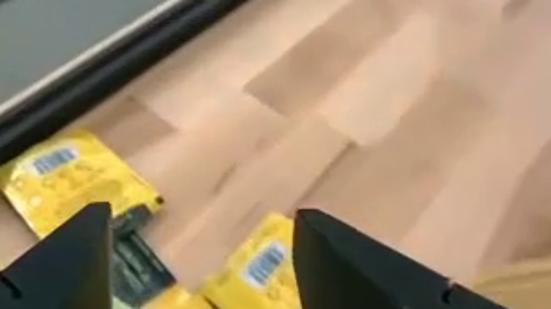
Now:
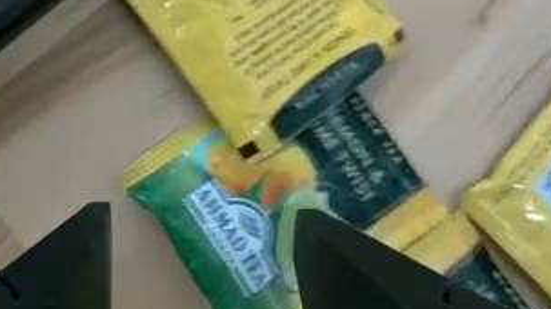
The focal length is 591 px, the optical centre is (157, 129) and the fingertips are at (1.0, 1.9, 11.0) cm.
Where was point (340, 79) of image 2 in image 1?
[124, 223]
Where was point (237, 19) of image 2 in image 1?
[61, 195]
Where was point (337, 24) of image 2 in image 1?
[121, 195]
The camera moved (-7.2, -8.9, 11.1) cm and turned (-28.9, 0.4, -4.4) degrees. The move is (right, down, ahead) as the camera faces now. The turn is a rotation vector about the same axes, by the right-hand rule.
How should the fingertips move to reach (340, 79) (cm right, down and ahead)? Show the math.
Same point in image 1: (124, 223)
Lens distortion: small
Corrected for the turn = (124, 223) rotated by (28.9, -0.4, 4.4) degrees = (123, -87)
Shift in x = 123 - 340 = -217 px
Pixels from centre = 123 - 157 = -34 px
Depth = (focal length · move right - pixels from centre · move ahead) / shift = (591 · (-7.2) - (-34) · 11.1) / (-217) = (-4255.2 - (-377.4)) / (-217) = -3877.8 / (-217) = 17.9 cm
Right of the camera = (x - centre x) · depth / focal length = (340 - 157) · 17.9 / 591 = 5.5 cm
Down from the camera = (y - centre y) · depth / focal length = (79 - 129) · 17.9 / 591 = -1.5 cm
From the fingertips = (right, down, depth) - fingertips = (5.5, -1.5, 17.9) - (1.0, 1.9, 11.0) = (4.5, -3.4, 6.9) cm
Would the fingertips close on that exact spot? no
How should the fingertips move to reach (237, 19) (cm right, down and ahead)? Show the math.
Same point in image 1: (61, 195)
Lens distortion: small
Corrected for the turn = (61, 195) rotated by (28.9, -0.4, 4.4) degrees = (56, -125)
Shift in x = 56 - 237 = -181 px
Pixels from centre = 56 - 157 = -101 px
Depth = (focal length · move right - pixels from centre · move ahead) / shift = (591 · (-7.2) - (-101) · 11.1) / (-181) = (-4255.2 - (-1121.1)) / (-181) = -3134.1 / (-181) = 17.3 cm
Right of the camera = (x - centre x) · depth / focal length = (237 - 157) · 17.3 / 591 = 2.3 cm
Down from the camera = (y - centre y) · depth / focal length = (19 - 129) · 17.3 / 591 = -3.2 cm
From the fingertips = (right, down, depth) - fingertips = (2.3, -3.2, 17.3) - (1.0, 1.9, 11.0) = (1.3, -5.1, 6.3) cm
Would the fingertips close on that exact spot? no
